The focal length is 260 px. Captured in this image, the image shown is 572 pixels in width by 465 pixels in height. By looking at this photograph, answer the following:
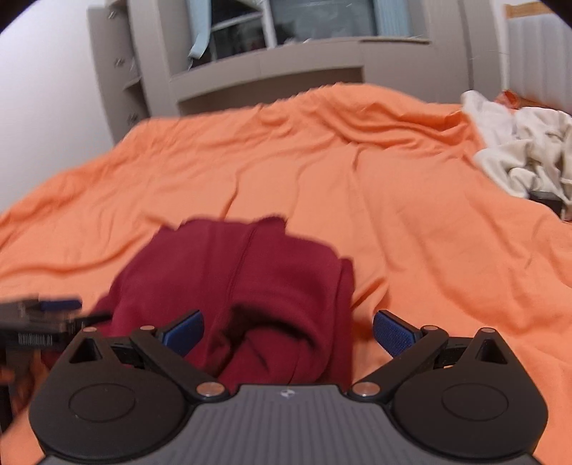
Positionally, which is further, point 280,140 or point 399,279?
point 280,140

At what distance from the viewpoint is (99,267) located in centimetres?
37.6

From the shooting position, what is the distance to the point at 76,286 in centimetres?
32.8

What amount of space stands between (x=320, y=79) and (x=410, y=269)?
66.43 inches

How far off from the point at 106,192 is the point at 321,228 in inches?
30.27

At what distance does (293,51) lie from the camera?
1.330 m

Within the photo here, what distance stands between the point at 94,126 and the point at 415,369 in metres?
2.279

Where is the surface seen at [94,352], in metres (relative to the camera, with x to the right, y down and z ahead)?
(-0.064, 0.034, 0.064)

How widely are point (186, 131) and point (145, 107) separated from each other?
1394mm

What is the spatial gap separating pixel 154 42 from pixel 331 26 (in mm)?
1533

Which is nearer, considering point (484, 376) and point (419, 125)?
point (484, 376)

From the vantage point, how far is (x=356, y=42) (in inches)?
48.02

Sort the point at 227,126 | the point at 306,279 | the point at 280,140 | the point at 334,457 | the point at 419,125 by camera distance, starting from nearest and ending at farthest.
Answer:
1. the point at 334,457
2. the point at 306,279
3. the point at 419,125
4. the point at 280,140
5. the point at 227,126

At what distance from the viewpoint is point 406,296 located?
9.31 inches

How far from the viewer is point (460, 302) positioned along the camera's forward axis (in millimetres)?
217

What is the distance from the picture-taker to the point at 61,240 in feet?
1.630

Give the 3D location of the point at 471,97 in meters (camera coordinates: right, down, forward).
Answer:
(0.587, -0.489, 0.599)

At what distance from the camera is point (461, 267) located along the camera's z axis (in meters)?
0.237

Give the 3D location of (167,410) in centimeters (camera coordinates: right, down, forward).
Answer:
(-2.6, 3.4, 4.4)

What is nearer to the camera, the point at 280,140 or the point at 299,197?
the point at 299,197

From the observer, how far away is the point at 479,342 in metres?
0.070

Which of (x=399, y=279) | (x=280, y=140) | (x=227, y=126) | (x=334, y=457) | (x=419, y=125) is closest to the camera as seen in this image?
(x=334, y=457)

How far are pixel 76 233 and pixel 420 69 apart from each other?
73.78 inches
